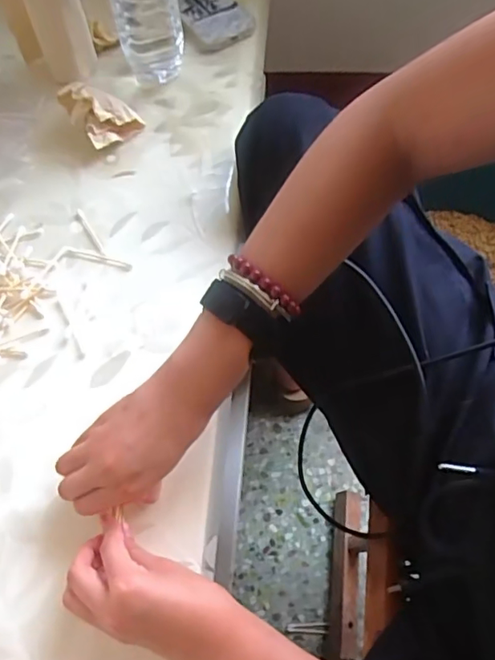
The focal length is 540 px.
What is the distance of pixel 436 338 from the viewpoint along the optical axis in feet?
1.443

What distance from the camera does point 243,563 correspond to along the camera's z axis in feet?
2.443

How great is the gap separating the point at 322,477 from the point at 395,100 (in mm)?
598

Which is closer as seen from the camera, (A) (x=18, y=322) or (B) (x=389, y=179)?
(B) (x=389, y=179)

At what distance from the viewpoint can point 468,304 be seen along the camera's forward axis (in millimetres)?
452

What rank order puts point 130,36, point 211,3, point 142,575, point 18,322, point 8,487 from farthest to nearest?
point 211,3, point 130,36, point 18,322, point 8,487, point 142,575

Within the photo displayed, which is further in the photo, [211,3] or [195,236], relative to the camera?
[211,3]

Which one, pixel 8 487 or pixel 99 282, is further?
pixel 99 282

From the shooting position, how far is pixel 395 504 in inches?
18.80

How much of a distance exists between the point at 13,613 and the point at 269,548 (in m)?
0.459

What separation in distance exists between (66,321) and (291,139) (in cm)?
26.1

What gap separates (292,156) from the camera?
516mm

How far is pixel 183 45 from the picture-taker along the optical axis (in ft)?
2.064

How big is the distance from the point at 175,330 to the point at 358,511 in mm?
445

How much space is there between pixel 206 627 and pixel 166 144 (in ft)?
1.530

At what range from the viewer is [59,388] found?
45.6 centimetres

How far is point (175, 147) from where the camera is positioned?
1.926ft

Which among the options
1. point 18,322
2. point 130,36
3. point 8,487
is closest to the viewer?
point 8,487

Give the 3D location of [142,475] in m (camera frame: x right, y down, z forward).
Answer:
(-0.071, 0.102, 0.358)

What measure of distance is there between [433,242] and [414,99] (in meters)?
0.166

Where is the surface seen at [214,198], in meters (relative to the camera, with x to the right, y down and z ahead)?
(-0.031, -0.123, 0.548)

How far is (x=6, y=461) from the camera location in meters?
0.421

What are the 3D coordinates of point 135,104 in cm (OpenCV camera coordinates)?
(-11.9, -23.4, 61.5)
